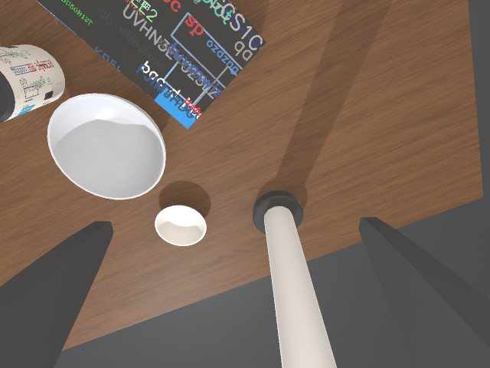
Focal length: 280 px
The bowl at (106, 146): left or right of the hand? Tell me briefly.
Left!
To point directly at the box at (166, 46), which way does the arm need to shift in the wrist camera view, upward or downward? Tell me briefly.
Up, toward the box.
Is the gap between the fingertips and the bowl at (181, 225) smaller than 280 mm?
No.
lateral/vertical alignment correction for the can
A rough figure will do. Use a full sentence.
Move 240 mm to the left and 9 mm up to align with the can.
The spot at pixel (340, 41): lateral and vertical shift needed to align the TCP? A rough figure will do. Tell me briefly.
Jog 134 mm to the right and 46 mm up.
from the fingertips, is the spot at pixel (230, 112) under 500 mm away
Yes.
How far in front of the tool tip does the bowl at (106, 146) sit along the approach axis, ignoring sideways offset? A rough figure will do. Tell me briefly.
Looks like 334 mm.
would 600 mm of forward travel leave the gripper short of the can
No.
